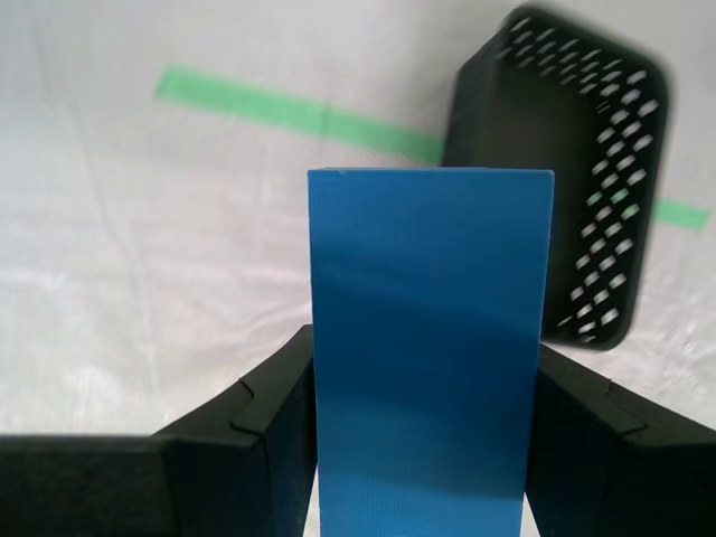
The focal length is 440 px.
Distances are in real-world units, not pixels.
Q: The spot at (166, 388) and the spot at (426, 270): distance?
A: 228 millimetres
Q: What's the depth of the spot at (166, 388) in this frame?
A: 250 millimetres
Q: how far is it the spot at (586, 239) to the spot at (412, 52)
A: 184 millimetres
